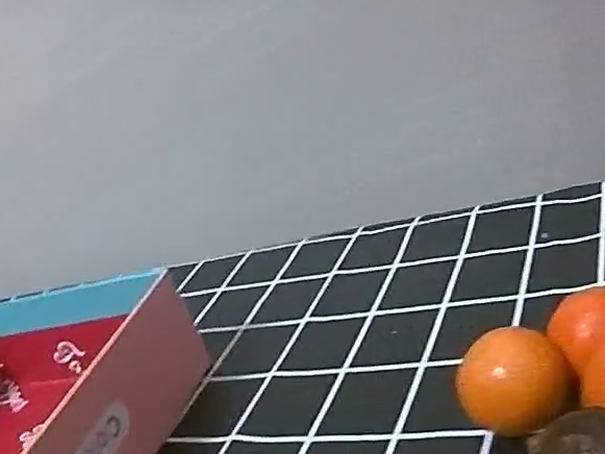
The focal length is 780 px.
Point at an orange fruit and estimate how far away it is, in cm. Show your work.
Pixel: (514, 384)
Edge pixels: (467, 415), (557, 347)
Size in the image = √((557 − 467)² + (415 − 347)²) = 113 px
Real size ≈ 4.0 cm
Depth = focal length × real size ÷ size in the image = 780 × 4.0 ÷ 113 = 27.6 cm
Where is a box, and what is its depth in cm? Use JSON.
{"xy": [109, 355], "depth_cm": 33.3}
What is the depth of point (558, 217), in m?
0.398
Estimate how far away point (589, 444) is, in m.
0.207
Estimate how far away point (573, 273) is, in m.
0.347
